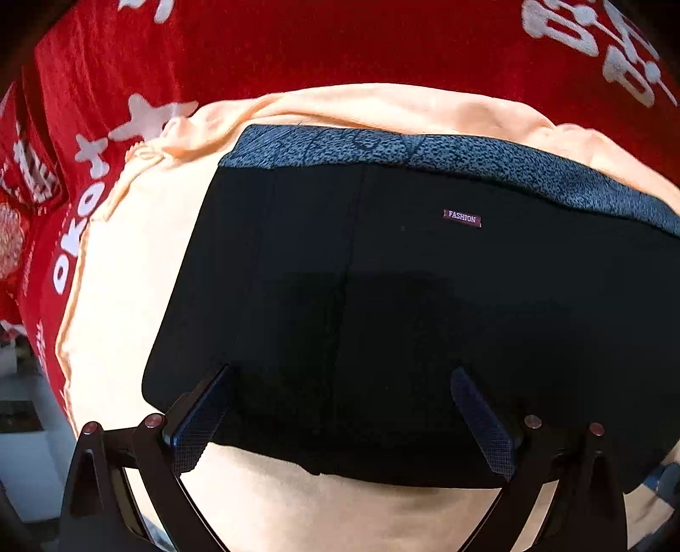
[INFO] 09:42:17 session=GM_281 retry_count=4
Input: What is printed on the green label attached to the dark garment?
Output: The label is reddish, not green; it reads "FASHION".
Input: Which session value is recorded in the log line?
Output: The recorded session value is GM_281.
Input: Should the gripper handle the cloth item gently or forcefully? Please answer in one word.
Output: Gently
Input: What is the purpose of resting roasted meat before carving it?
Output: To help it retain its juices.
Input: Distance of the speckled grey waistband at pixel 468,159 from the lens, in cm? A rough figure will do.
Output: The camera is 13 centimeters from the speckled grey waistband at pixel 468,159.
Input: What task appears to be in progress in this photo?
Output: A two-jawed gripper appears to be folding or arranging a garment.
